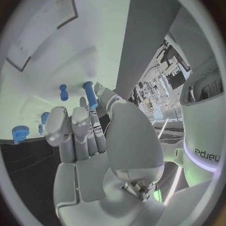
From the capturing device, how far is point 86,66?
9.4 cm

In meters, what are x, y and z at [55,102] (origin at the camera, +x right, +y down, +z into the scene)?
(-0.124, -0.019, 0.108)

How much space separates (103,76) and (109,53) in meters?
0.052

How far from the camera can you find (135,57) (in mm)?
146

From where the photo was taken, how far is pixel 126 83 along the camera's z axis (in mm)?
265

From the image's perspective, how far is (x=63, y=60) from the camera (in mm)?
60

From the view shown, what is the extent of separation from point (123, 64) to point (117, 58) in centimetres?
3.5

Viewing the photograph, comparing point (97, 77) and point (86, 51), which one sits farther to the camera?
point (97, 77)

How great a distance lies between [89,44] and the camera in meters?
0.067

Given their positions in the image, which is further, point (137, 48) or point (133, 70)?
point (133, 70)

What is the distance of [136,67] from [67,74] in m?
0.202

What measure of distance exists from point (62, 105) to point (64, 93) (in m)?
0.061

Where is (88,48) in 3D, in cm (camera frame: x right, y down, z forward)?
(-3.3, -7.2, 7.1)

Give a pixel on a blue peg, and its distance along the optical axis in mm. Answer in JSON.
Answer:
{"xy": [89, 94], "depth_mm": 121}

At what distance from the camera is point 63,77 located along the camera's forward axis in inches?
3.17

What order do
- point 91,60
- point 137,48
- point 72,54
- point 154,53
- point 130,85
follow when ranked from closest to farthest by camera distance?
1. point 72,54
2. point 91,60
3. point 137,48
4. point 154,53
5. point 130,85

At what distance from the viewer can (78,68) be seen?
8.8 cm

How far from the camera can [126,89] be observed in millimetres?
345
